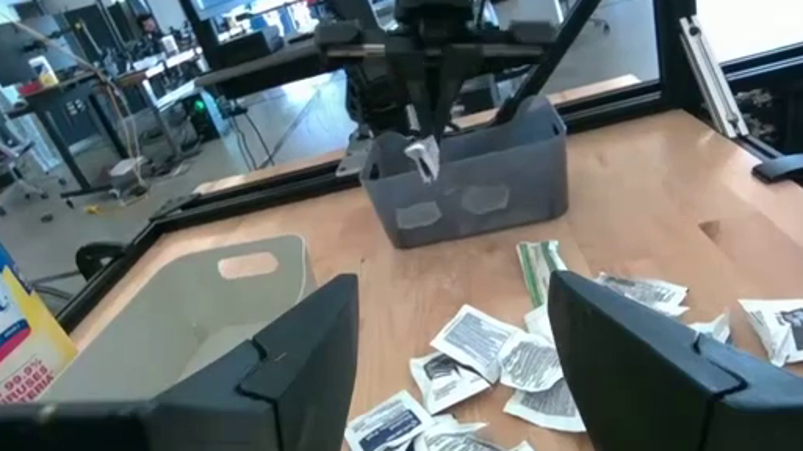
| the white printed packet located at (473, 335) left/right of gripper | right |
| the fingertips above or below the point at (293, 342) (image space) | above |
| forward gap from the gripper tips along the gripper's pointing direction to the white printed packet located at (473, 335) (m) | 0.20 |
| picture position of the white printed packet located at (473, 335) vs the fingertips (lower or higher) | lower |
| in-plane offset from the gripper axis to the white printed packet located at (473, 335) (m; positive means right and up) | [0.04, -0.15] |
